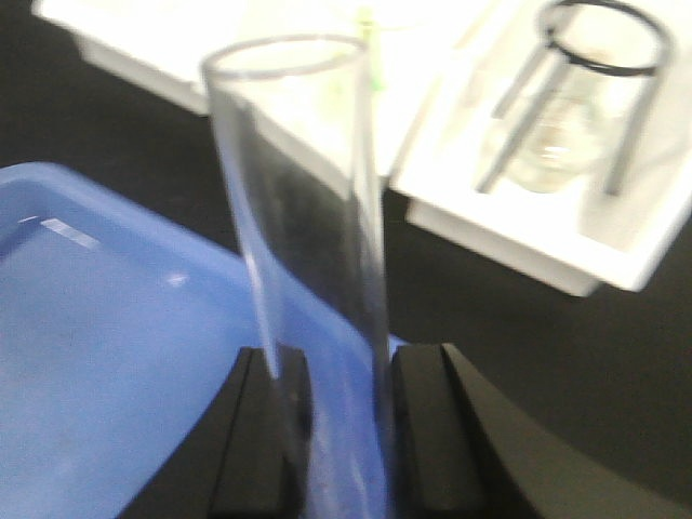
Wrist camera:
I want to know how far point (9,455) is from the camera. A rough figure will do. Roughly 28 cm
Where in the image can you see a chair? I don't see the chair anywhere in the frame.
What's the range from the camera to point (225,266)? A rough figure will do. Roughly 33 cm
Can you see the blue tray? Yep
